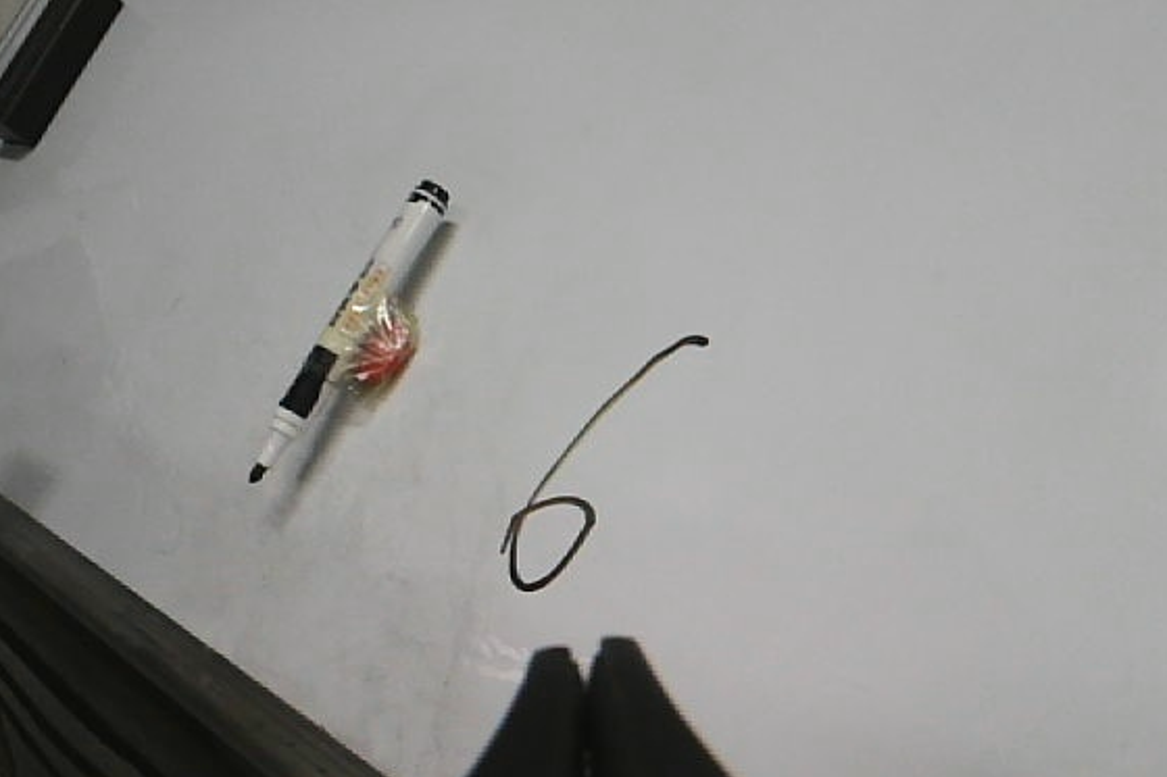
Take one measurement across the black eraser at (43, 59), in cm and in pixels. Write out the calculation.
Real size: about 4.8 cm
Endpoints: (21, 46), (76, 80)
Size in pixels = sqrt((76 - 21)^2 + (80 - 46)^2) = 65 px
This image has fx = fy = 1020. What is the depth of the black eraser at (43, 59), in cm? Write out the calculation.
Depth = focal length * real size / size in pixels = 1020 * 4.8 / 65 = 75.3 cm
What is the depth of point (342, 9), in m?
0.55
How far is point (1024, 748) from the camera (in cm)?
23.5
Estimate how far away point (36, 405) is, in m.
0.57
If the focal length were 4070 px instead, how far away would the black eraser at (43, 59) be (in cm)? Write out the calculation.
Depth = focal length * real size / size in pixels = 4070 * 4.8 / 65 = 300.6 cm
